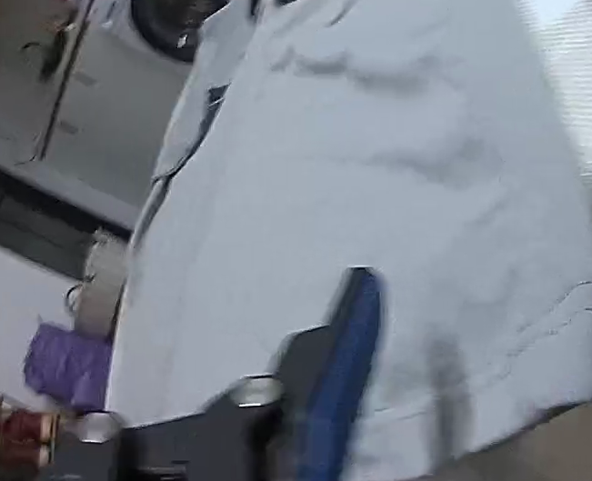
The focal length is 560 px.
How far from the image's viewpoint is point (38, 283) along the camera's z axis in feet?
7.778

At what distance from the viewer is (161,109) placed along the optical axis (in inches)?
120.59

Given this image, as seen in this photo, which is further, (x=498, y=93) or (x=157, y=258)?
(x=157, y=258)

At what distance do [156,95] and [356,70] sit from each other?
2.890 m

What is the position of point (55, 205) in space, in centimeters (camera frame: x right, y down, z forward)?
(-164.2, -16.6, 351.1)

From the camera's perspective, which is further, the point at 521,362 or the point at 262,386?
the point at 521,362

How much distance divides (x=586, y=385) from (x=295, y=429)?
6.9 centimetres

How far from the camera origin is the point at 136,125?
320.2cm

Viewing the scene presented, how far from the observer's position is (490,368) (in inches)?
5.55

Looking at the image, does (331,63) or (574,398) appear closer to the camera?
(574,398)

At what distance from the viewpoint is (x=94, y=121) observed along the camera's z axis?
3.209 metres

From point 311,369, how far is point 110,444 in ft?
0.121

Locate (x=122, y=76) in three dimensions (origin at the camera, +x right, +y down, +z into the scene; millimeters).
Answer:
(-998, -828, 2894)

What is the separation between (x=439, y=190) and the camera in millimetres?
193

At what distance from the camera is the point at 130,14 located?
94.68 inches

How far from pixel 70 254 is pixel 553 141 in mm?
3650

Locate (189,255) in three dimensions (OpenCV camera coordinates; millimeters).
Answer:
(-91, 14, 471)

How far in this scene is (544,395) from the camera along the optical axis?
0.398 ft

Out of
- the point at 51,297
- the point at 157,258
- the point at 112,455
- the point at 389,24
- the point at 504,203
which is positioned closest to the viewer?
the point at 112,455

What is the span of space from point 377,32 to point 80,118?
129.20 inches

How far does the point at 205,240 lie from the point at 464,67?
0.937 feet

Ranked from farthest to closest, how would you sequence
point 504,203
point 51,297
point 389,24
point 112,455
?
1. point 51,297
2. point 389,24
3. point 504,203
4. point 112,455

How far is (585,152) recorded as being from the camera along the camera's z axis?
13.9cm
